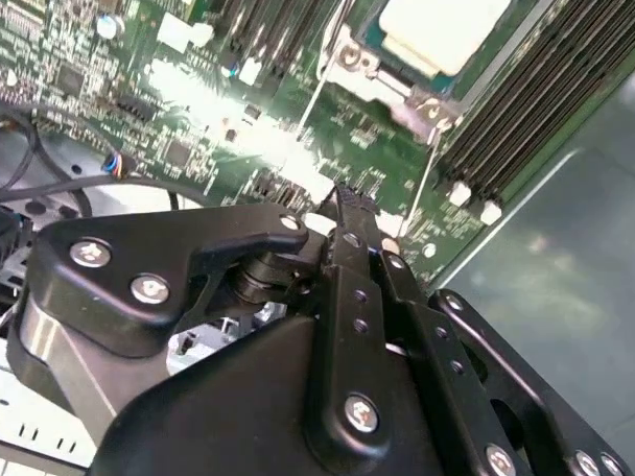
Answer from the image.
The spot at pixel (509,183) lies at roughly 8.4 inches from the camera.
The spot at pixel (557,459) lies at a distance from the spot at pixel (548,29) of about 6.8 inches.
The spot at pixel (548,29) appears at a camera distance of 7.0 inches.
The z-distance from the camera to the spot at pixel (421,391) is 3.2 inches.
